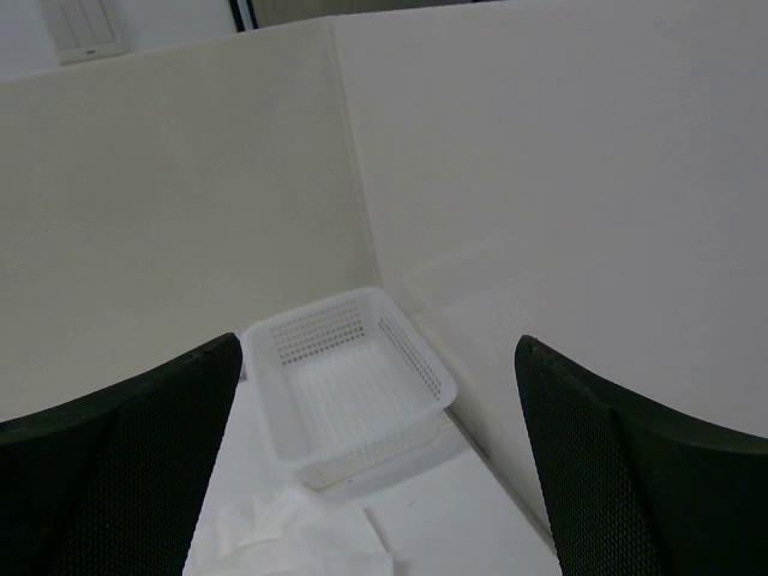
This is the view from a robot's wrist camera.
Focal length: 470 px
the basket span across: 25.4 cm.
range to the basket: 79.8 cm.
